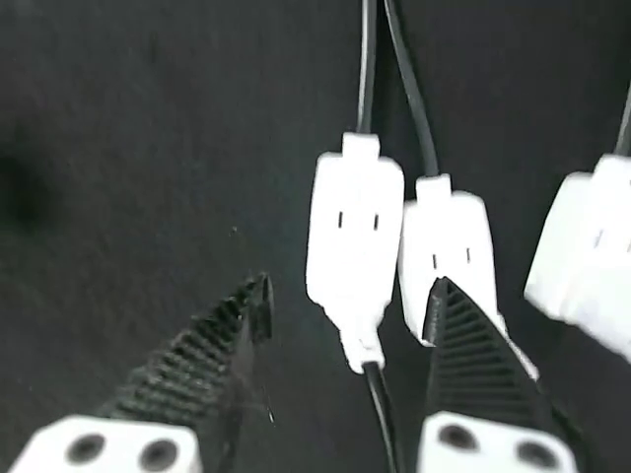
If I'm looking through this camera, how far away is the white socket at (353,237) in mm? 148 mm
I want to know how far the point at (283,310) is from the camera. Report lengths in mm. 179 mm
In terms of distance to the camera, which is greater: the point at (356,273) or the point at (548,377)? the point at (548,377)
